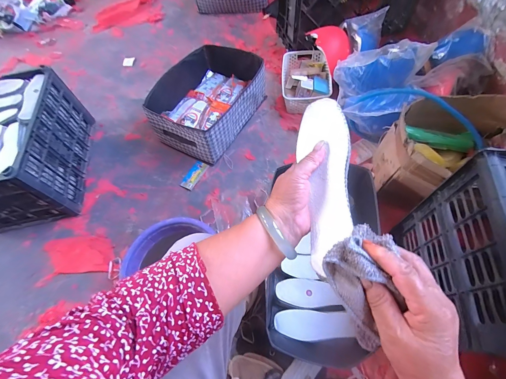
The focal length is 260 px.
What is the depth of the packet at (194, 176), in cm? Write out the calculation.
Edges: (203, 162), (184, 188)
True size ≈ 12.0 cm
Size in the image = √((203 - 184)² + (188 - 162)²) = 32 px
Depth = focal length · true size / size in the image = 260 · 12.0 / 32 = 97.5 cm
